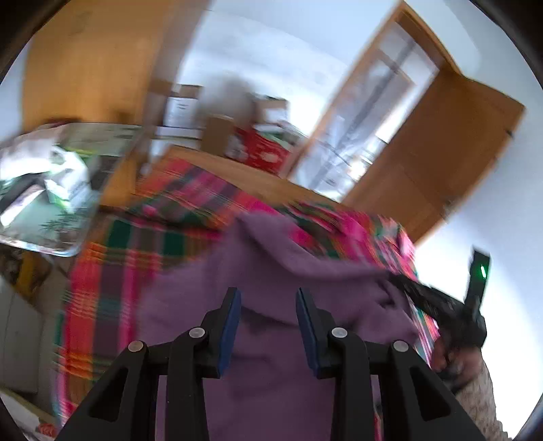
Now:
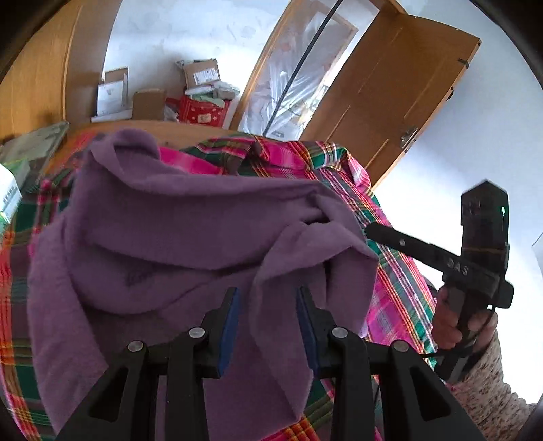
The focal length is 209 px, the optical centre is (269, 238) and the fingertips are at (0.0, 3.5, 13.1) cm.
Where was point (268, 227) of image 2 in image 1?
[354, 304]
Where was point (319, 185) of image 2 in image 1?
[387, 271]
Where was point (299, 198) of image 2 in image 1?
[376, 284]
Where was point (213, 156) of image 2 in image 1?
[305, 223]
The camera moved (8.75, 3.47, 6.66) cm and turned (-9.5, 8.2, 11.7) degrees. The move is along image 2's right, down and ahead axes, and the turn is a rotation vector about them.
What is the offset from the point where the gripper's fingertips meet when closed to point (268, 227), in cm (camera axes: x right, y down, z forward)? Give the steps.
Same point in image 1: (354, 304)
Lens distortion: too large to triangulate
Depth by eye ≈ 20.9 cm
Right of the camera = (x - centre x) × depth / focal length = (268 - 269) × 20.9 / 209 = -0.1 cm
Down from the camera = (y - centre y) × depth / focal length = (227 - 238) × 20.9 / 209 = -1.1 cm
From the fingertips = (right, down, depth) - fingertips = (-0.1, -1.1, 20.9) - (0.0, 3.5, 13.1) = (-0.1, -4.6, 7.8) cm
Would closing now pinch that exact spot? no
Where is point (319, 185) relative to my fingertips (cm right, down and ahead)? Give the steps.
Same point in image 1: (387, 271)
Lens distortion: too large to triangulate
Depth by eye ≈ 24.1 cm
Right of the camera ≈ 6.0 cm
Down from the camera ≈ -6.4 cm
From the fingertips = (right, down, depth) - fingertips = (6.0, -6.4, 24.1) - (0.0, 3.5, 13.1) = (6.0, -9.9, 11.0) cm
Would closing now pinch that exact spot? no
